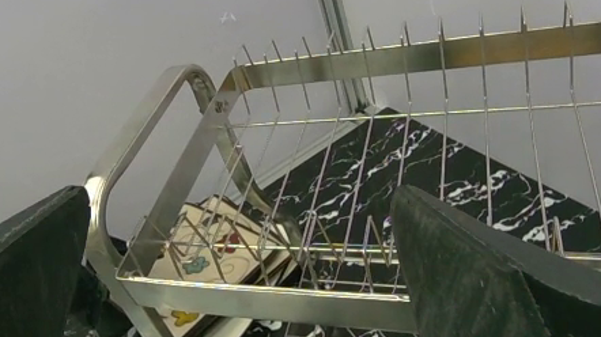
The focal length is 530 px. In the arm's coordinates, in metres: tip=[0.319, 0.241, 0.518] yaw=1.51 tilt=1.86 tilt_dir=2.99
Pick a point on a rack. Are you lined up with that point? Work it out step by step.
Rack: at (352, 306)
Going straight down, the gripper lands: below the image
Offset right in the image ≈ 0.017 m
Offset up in the image ≈ 0.070 m
Image right, in the arm's axes = (cos(yaw), sin(yaw)) = (cos(1.51), sin(1.51)) = (0.061, 0.998)
Image up, in the arm's axes = (-sin(yaw), cos(yaw)) = (-0.998, 0.061)
Move = offset right · image right + offset up · image up = 0.017 · (0.061, 0.998) + 0.070 · (-0.998, 0.061) = (-0.069, 0.021) m
Target = tip + move = (0.319, 0.241) + (-0.069, 0.021) = (0.250, 0.262) m
Distance to move = √((-0.069)² + 0.021²) = 0.072 m
Lined up (within 0.02 m)? 0.072 ≥ 0.02, so no
